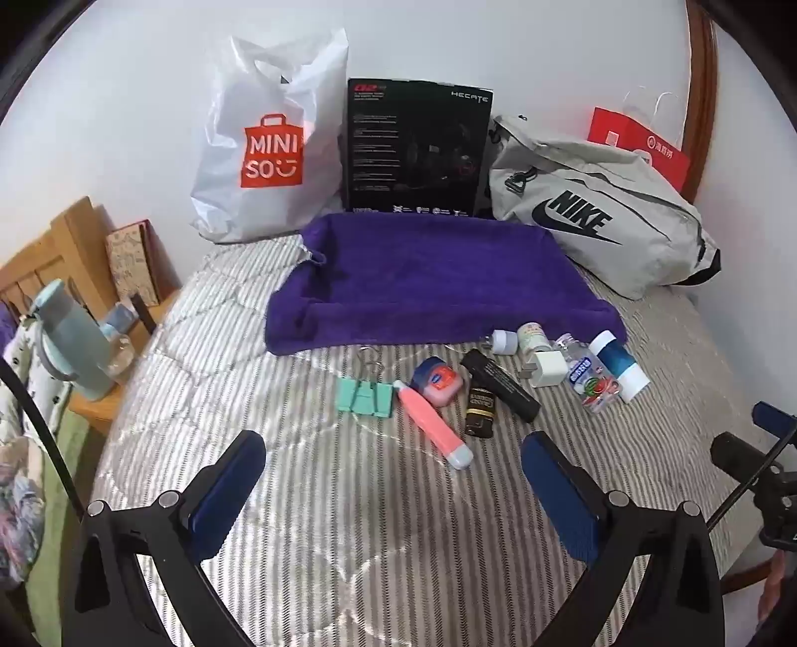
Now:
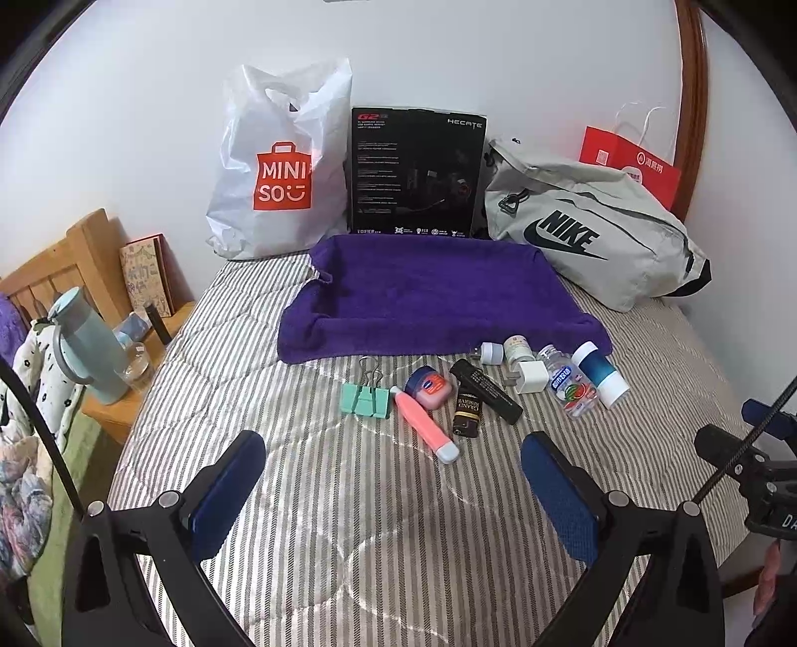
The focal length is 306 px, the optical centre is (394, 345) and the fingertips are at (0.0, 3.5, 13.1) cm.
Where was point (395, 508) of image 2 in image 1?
[402, 522]
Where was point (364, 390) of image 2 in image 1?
[364, 385]
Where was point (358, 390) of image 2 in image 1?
[357, 386]
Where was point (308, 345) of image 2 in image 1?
[299, 334]
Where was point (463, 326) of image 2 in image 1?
[469, 312]
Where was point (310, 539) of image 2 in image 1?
[307, 558]
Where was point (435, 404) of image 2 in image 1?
[444, 401]
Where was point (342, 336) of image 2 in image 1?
[337, 323]
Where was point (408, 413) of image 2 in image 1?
[414, 412]
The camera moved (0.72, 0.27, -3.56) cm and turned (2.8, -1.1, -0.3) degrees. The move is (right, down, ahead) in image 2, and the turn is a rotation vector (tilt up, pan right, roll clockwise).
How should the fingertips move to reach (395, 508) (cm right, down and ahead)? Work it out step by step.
Same point in image 1: (402, 522)
Lens distortion: too large to triangulate
Depth by eye ≈ 20.7 cm
Right of the camera ≈ 0.1 cm
Down from the camera ≈ 12.3 cm
From the fingertips = (right, down, depth) − fingertips = (0.1, 12.3, 20.7) − (0.0, 3.5, 13.1) = (0.1, 8.8, 7.6) cm
Is that point where the fingertips would close? no
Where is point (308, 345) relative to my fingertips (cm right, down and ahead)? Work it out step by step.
Same point in image 1: (299, 334)
Lens distortion: small
Without the rotation = (299, 334) rotated by (-2.8, 1.1, 0.3) degrees = (305, 349)
Parallax in y = 349 − 345 = 4 px, too small to triangulate
Depth by eye ≈ 30.3 cm
Right of the camera ≈ -8.7 cm
Down from the camera ≈ 0.0 cm
From the fingertips = (right, down, depth) − fingertips = (-8.7, 0.0, 30.3) − (0.0, 3.5, 13.1) = (-8.7, -3.5, 17.2) cm
Is that point where the fingertips would close? no
